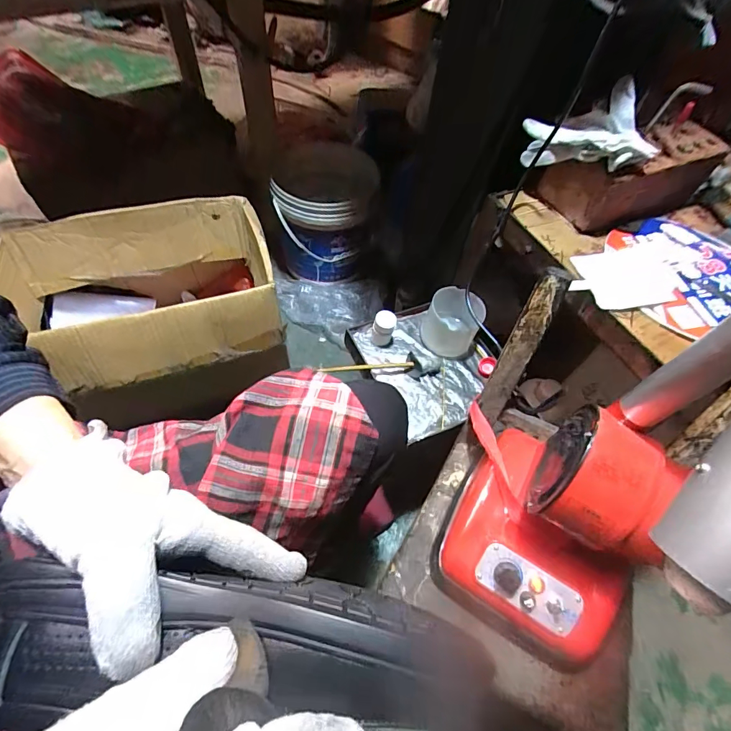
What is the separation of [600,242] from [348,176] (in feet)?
2.372

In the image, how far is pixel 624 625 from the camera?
45.5 cm

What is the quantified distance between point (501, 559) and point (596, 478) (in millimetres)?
151

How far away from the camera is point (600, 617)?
1.404 ft

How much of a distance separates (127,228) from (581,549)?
893 millimetres

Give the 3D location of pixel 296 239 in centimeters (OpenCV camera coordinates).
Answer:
(-16.8, -30.9, 98.8)

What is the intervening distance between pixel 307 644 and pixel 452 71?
99.4 cm

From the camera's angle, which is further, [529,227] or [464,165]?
[464,165]

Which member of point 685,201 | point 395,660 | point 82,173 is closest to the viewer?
point 395,660

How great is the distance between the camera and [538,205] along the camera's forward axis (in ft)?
1.960

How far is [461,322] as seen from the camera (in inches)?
28.75

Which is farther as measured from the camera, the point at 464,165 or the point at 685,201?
the point at 464,165

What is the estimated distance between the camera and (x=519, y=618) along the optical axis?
433 millimetres

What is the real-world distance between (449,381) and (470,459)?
0.149 meters

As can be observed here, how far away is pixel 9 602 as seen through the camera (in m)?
0.205

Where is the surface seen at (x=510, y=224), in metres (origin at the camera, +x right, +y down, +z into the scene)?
(0.204, -0.199, 0.570)

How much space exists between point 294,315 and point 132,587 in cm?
91.2

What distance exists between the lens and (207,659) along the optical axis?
0.181 m

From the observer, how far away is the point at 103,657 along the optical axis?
185mm

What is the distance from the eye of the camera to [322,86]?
1.710m

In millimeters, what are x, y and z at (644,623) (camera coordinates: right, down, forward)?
(547, 504, 792)

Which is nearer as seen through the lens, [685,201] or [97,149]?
[685,201]

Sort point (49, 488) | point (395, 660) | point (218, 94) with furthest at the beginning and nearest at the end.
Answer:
1. point (218, 94)
2. point (49, 488)
3. point (395, 660)
